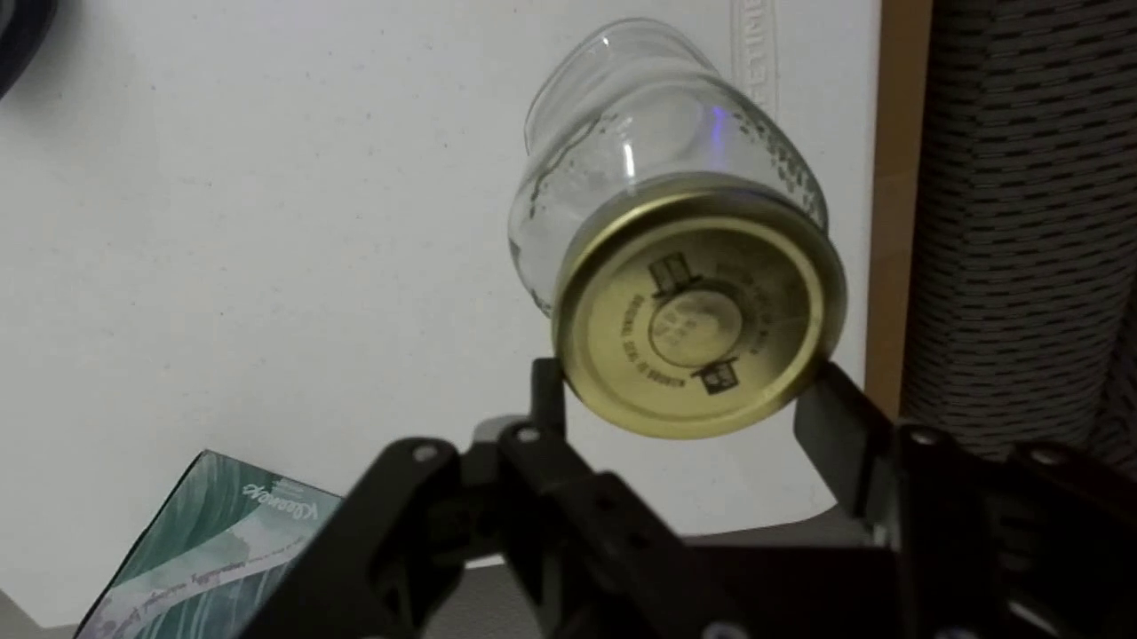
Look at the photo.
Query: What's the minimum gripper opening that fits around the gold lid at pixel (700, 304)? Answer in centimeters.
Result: 6.7 cm, roughly.
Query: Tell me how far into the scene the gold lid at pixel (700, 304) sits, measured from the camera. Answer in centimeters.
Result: About 14.9 cm from the camera.
